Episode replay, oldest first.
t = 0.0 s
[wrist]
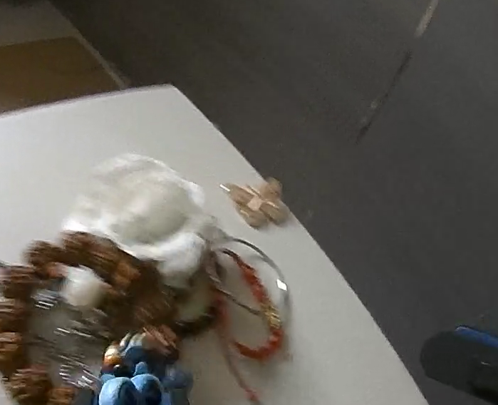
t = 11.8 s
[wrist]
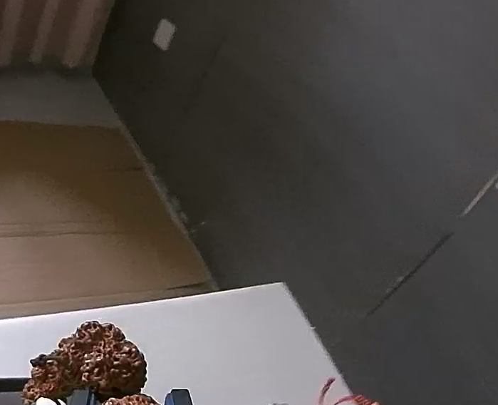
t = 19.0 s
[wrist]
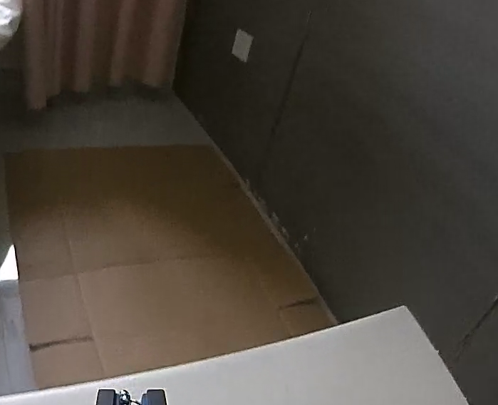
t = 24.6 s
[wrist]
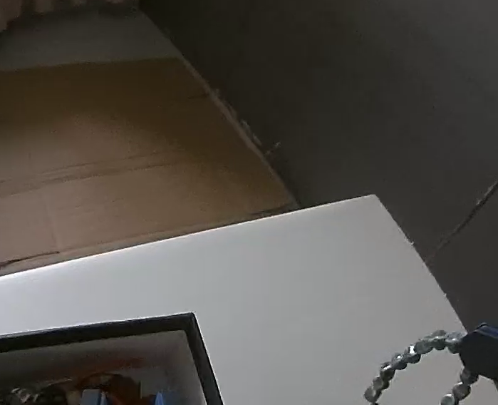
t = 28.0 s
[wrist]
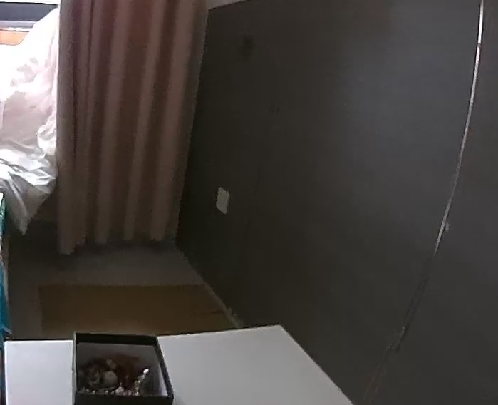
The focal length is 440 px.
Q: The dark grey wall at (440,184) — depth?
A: Around 88.0 cm
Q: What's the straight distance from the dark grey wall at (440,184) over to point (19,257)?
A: Around 159.7 cm
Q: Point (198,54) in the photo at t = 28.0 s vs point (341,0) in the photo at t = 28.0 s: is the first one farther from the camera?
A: Yes
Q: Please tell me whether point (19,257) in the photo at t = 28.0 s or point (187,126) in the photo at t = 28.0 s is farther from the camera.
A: Point (187,126) in the photo at t = 28.0 s
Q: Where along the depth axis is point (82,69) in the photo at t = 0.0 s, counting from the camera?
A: Around 116.9 cm
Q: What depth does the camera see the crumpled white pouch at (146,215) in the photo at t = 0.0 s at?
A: Around 21.2 cm
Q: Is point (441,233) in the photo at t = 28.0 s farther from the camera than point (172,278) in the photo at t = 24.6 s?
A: Yes
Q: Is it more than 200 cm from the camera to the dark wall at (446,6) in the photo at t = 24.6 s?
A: No
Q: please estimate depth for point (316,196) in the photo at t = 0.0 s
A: Around 75.0 cm
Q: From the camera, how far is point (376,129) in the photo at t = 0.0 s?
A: Around 63.5 cm
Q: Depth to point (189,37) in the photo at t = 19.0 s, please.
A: Around 162.7 cm
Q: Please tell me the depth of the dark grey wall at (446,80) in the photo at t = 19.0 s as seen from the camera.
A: Around 75.9 cm
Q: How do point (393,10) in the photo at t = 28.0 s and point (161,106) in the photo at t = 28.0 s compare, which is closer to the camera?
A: Point (393,10) in the photo at t = 28.0 s
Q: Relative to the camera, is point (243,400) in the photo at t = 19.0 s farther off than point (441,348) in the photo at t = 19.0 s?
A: No
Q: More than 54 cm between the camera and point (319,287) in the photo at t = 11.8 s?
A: Yes
